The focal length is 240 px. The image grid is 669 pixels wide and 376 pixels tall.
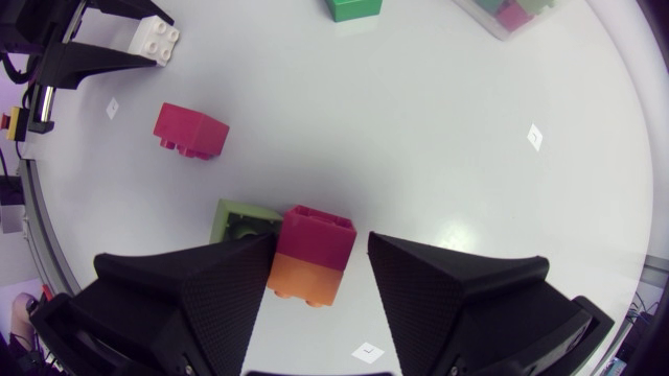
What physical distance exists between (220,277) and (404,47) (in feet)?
0.506

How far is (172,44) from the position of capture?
5.21 inches

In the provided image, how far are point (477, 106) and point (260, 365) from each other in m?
0.236

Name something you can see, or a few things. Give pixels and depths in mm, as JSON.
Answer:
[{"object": "green brick", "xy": [240, 221], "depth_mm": 102}]

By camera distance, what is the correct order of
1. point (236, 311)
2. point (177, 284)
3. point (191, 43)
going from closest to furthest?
1. point (177, 284)
2. point (236, 311)
3. point (191, 43)

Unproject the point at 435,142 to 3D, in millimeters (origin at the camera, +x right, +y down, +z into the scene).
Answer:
(65, -20, 128)

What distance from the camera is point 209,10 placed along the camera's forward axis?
13.8 centimetres

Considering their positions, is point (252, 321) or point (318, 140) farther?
point (318, 140)

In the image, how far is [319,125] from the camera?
132 mm

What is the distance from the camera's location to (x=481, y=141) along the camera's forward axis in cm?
12.6

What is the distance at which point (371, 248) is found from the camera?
0.104 meters

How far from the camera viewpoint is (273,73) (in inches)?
5.27

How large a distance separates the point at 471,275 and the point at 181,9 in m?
0.250

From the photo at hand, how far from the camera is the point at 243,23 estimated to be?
0.447 ft

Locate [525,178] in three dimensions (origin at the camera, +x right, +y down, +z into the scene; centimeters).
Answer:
(14.1, 0.1, 12.4)

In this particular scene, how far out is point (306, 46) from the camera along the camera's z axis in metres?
0.133

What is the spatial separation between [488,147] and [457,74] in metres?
0.052

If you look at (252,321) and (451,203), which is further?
(451,203)
